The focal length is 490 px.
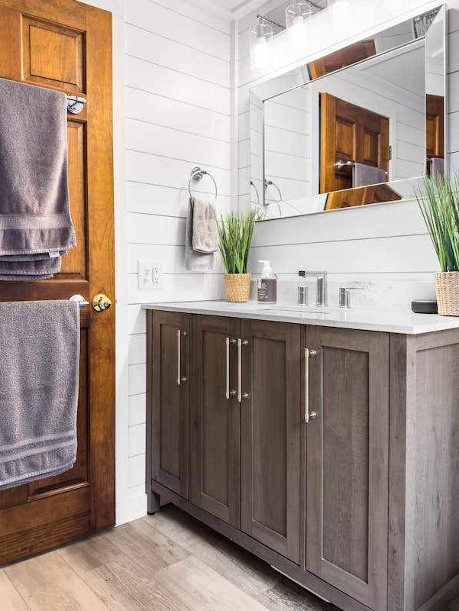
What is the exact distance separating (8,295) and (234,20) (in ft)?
5.57

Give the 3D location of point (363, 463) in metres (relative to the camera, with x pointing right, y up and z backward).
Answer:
(0.35, -0.42, -1.30)

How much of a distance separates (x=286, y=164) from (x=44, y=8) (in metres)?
1.10

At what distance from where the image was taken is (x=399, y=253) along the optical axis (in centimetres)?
176

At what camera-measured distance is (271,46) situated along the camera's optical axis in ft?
7.27

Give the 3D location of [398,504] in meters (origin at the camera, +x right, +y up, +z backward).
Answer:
(0.42, -0.49, -1.22)

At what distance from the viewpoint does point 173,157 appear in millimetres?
2180

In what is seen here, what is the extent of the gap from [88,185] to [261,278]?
2.63 feet

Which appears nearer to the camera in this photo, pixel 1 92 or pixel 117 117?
pixel 1 92

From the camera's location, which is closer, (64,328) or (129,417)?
(64,328)

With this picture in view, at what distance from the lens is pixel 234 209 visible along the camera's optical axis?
2413 mm

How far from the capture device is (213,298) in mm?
2383

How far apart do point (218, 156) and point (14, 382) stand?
4.53 ft

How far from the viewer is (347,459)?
1.34m

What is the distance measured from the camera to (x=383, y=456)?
1246 millimetres

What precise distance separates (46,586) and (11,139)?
1485mm

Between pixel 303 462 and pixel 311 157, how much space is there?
123 centimetres

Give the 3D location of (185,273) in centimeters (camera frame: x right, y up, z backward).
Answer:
(-20, 15, -225)

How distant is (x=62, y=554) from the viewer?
183 centimetres

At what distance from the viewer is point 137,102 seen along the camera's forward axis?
6.73 feet

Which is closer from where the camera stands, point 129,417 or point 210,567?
point 210,567
